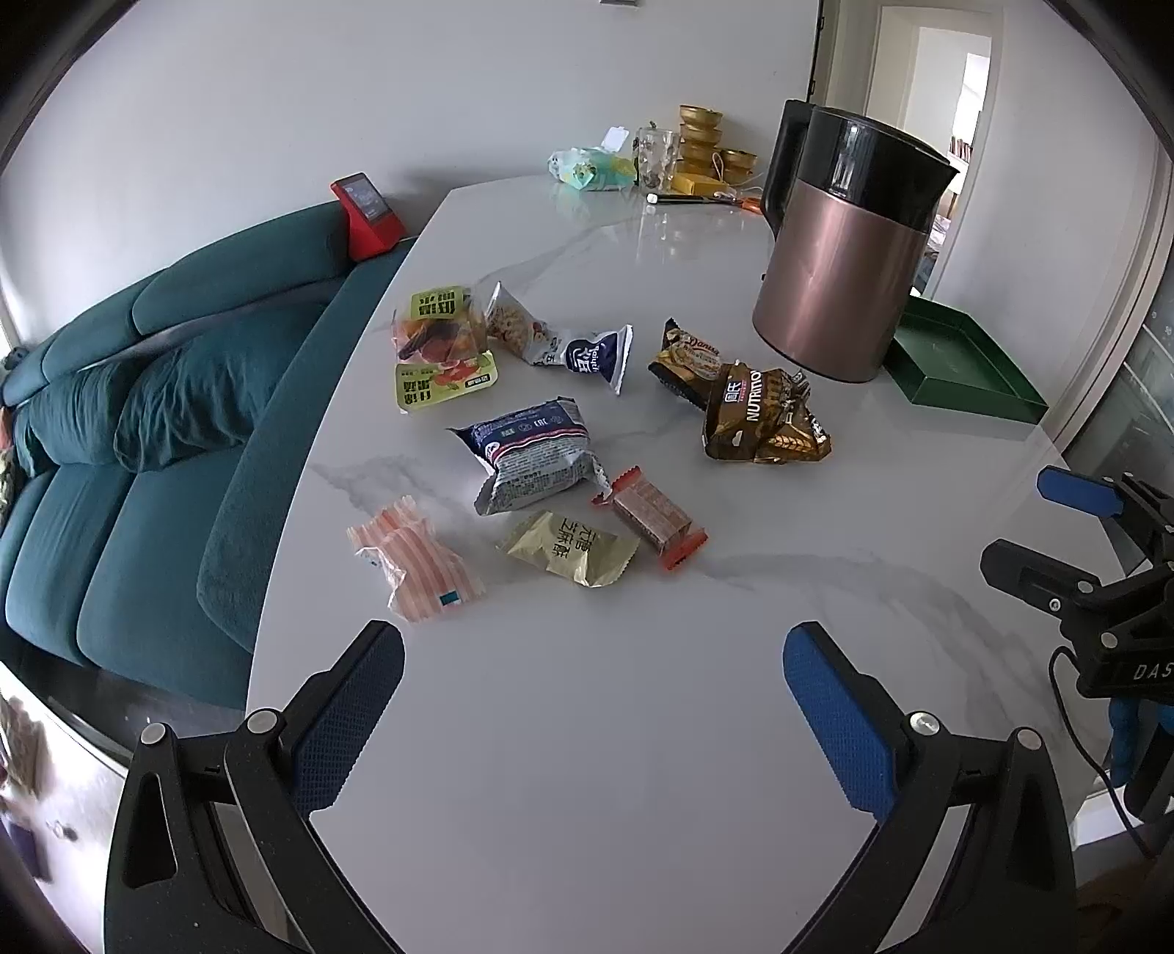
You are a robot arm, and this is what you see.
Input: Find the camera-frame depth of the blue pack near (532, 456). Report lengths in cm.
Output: 23.3 cm.
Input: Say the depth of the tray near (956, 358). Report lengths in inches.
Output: It's 17.1 in away.
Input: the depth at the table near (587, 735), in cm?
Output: 18.2 cm from the camera.
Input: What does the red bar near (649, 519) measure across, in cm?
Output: Approximately 2.6 cm.
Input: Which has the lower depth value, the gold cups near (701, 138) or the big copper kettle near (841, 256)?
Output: I'd say the big copper kettle.
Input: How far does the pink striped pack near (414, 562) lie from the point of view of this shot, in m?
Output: About 0.207 m from the camera.
